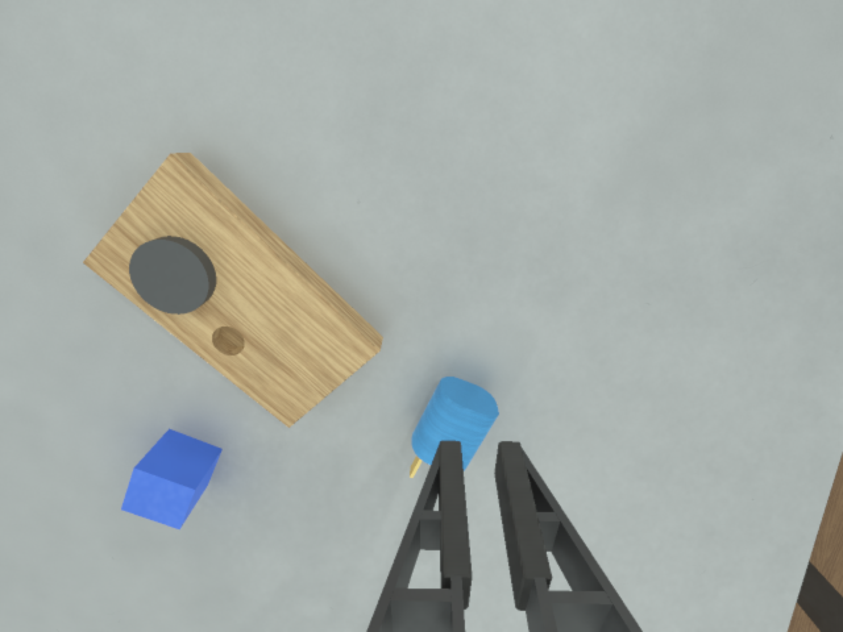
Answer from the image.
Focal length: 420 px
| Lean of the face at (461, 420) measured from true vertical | 89° |
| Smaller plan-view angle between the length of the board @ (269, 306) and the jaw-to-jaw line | 47° |
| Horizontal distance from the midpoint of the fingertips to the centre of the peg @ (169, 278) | 12 cm |
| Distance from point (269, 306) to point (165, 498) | 10 cm |
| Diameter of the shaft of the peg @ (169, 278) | 3 cm |
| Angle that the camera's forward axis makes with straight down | 22° |
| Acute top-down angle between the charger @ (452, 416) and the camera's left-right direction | 67° |
